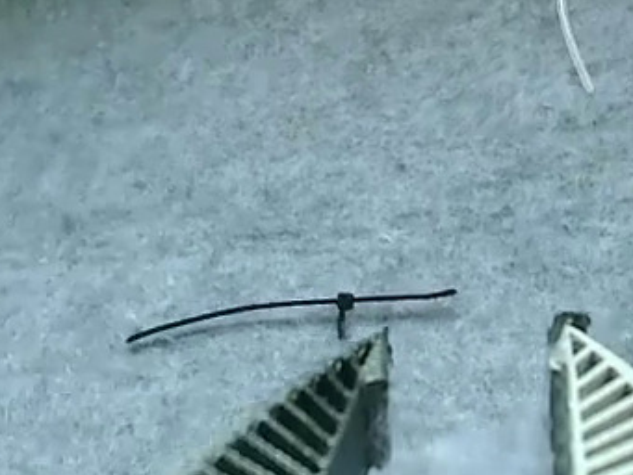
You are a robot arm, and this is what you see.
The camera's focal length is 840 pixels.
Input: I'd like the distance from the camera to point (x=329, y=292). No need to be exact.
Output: 0.26 m
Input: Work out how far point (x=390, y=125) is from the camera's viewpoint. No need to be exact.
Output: 0.28 m
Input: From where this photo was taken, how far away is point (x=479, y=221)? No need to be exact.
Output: 0.25 m
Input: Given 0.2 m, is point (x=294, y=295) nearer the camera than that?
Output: no
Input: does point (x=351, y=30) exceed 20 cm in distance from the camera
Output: yes
